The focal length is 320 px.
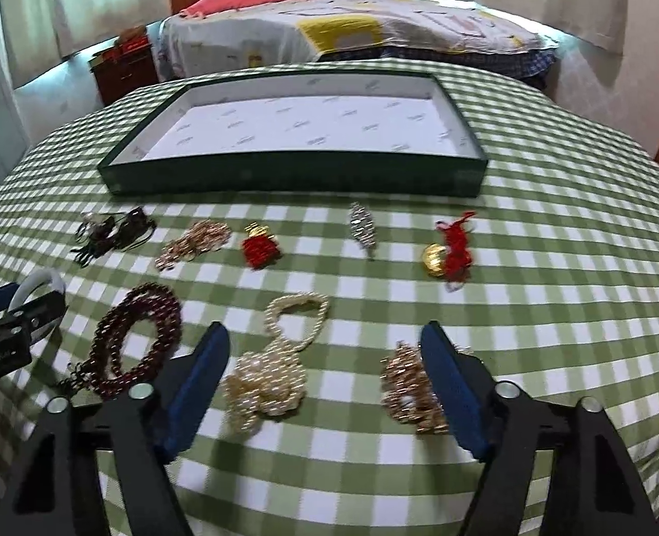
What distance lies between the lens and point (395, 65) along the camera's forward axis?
1.607 feet

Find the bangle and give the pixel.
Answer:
(36,282)

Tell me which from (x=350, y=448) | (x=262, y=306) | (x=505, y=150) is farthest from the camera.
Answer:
(x=505, y=150)

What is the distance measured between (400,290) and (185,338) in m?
0.120

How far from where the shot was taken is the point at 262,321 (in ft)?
0.533

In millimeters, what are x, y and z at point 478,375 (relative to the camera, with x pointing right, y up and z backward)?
(43, -32, -80)

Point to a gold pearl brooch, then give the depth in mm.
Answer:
(406,383), 132 mm

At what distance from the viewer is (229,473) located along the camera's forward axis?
11.2cm

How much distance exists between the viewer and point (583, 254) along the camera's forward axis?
17.9 cm

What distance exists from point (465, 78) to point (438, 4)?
1.295 metres

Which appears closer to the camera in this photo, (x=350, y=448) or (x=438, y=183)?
(x=350, y=448)

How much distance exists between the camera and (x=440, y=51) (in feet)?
2.342

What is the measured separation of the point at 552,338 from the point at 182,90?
0.465 metres

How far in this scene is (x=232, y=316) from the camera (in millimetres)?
165

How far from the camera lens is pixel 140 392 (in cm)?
6.8

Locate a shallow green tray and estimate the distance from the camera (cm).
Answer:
(295,172), 21.6 cm

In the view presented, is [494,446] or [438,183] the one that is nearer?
[494,446]

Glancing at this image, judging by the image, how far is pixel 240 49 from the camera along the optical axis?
73.1cm

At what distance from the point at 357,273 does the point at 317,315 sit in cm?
3.5

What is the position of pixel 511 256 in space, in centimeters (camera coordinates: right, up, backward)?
(11.8, 0.6, -18.2)

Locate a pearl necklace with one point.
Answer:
[269, 377]

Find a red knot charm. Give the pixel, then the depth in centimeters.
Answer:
(452, 249), 17.8 centimeters
